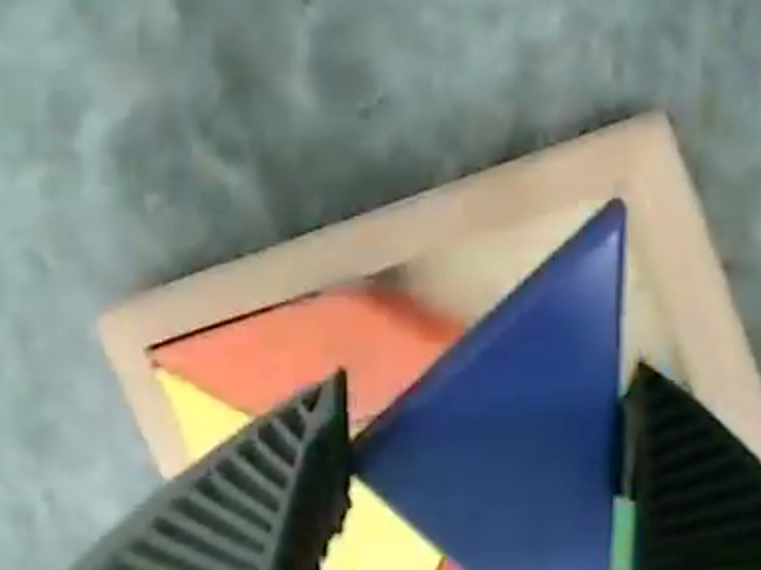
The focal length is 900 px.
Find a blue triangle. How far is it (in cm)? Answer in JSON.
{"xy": [497, 459], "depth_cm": 11.8}
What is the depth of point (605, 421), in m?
0.115
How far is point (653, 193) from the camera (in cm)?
15.3
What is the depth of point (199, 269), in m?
0.186
